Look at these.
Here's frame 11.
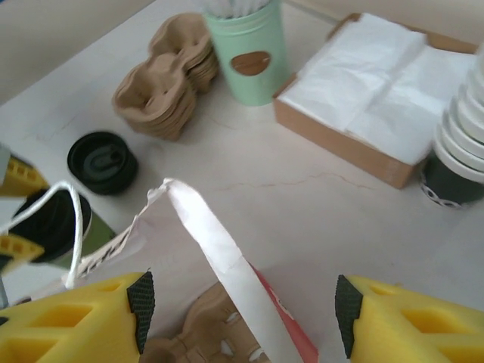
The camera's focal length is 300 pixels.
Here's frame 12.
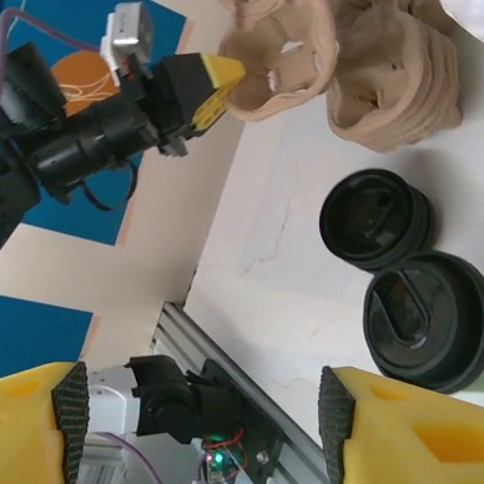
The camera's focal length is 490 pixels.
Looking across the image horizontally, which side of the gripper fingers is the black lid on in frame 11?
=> left
